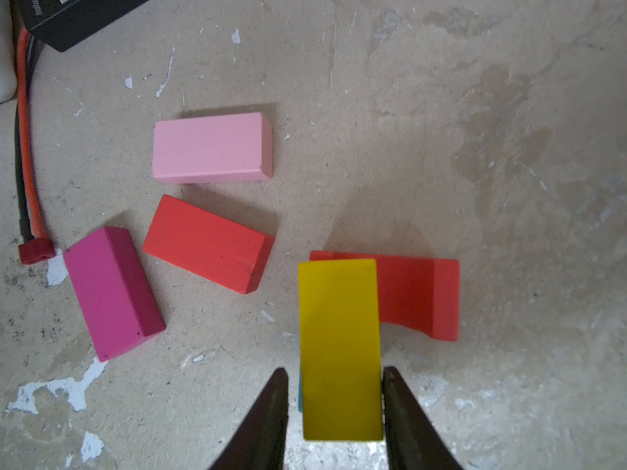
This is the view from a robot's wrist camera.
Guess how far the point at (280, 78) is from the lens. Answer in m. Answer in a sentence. The image puts the point at (280, 78) at a depth of 0.152 m.
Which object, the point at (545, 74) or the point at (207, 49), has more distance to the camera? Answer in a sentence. Comparing the point at (545, 74) with the point at (207, 49), the object at greater depth is the point at (207, 49).
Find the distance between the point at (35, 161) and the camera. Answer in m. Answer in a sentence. In this image, the depth of the point at (35, 161) is roughly 0.180 m.
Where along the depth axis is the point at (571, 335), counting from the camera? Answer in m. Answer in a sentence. From the lens, the point at (571, 335) is about 0.115 m away.
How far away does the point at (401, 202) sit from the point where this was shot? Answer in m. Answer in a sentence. Judging by eye, the point at (401, 202) is 0.134 m from the camera.
